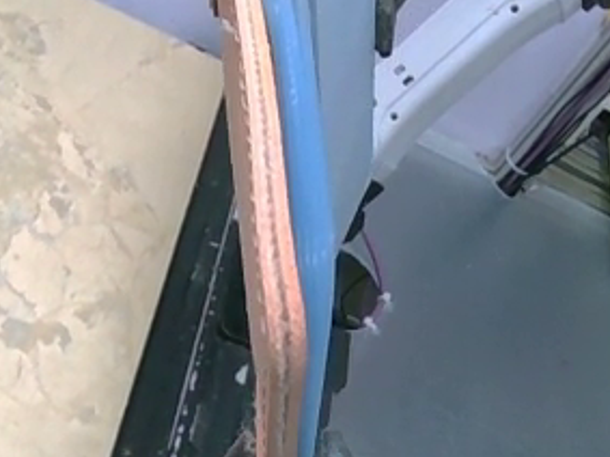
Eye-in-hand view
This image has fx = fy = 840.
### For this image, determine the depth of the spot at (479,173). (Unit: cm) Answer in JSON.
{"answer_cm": 97.2}

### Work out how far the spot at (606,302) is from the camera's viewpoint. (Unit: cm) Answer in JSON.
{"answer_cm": 92.2}

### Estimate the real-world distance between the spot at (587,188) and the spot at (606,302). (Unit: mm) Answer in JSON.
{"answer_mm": 192}

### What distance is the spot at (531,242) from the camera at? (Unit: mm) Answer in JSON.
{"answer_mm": 930}

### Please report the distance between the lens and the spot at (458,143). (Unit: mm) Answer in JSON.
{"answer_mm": 973}

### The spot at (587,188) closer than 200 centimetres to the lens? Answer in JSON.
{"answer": true}

